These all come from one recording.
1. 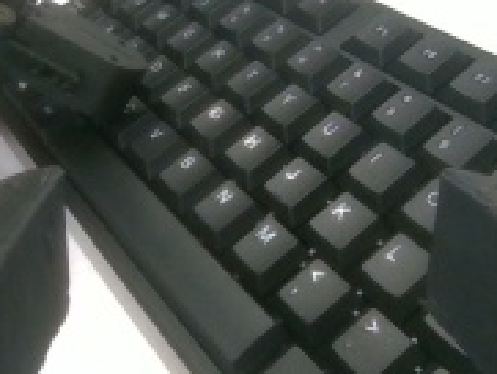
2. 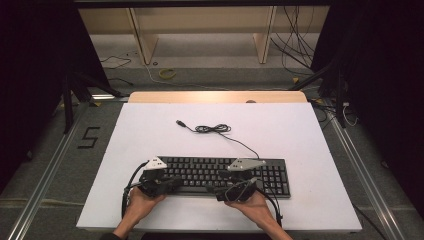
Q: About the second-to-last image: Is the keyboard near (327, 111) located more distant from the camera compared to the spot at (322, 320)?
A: yes
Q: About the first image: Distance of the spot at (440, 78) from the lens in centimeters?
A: Approximately 18.3 centimeters.
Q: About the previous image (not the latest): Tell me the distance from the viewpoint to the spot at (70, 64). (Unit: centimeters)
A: It's roughly 19.0 centimeters from the lens.
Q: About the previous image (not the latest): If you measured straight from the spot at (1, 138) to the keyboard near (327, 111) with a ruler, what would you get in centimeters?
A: 14.0 centimeters or so.
